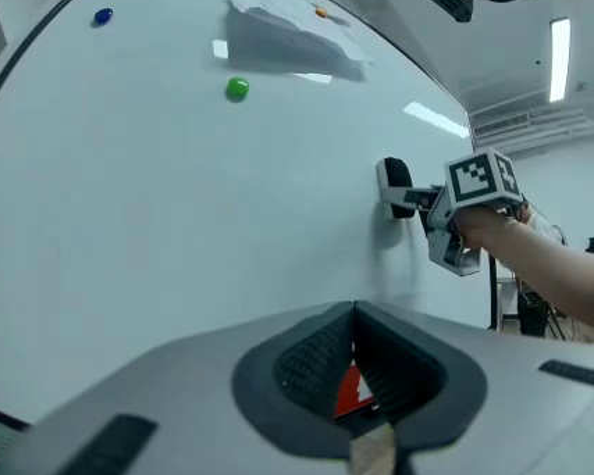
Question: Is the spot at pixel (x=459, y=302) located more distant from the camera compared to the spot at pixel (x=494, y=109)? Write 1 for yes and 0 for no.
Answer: 0

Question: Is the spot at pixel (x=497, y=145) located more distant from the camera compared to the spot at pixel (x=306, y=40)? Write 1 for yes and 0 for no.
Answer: 1

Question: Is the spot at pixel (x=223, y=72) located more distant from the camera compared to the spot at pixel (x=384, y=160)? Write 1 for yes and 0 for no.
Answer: 0

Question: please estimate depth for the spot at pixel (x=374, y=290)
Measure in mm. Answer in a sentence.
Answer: Its depth is about 307 millimetres.

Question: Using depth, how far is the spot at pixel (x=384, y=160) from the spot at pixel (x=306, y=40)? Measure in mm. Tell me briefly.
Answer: roughly 276 millimetres

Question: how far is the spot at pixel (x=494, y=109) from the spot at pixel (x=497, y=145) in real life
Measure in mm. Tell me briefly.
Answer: roughly 672 millimetres

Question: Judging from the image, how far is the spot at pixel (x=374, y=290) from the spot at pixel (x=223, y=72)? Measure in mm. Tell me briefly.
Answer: ~387 millimetres

